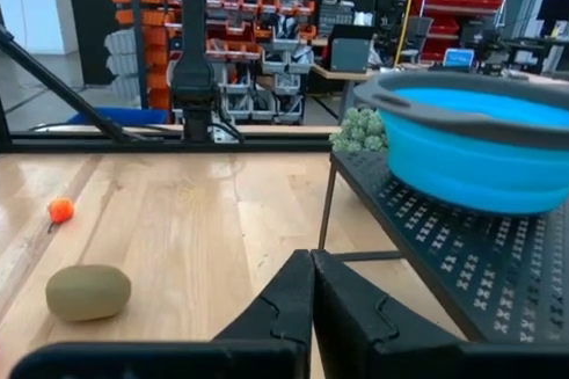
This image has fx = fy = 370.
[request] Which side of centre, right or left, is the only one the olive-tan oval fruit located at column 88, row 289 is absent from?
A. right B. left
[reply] A. right
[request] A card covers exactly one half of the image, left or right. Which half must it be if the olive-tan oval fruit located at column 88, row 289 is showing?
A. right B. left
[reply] A. right
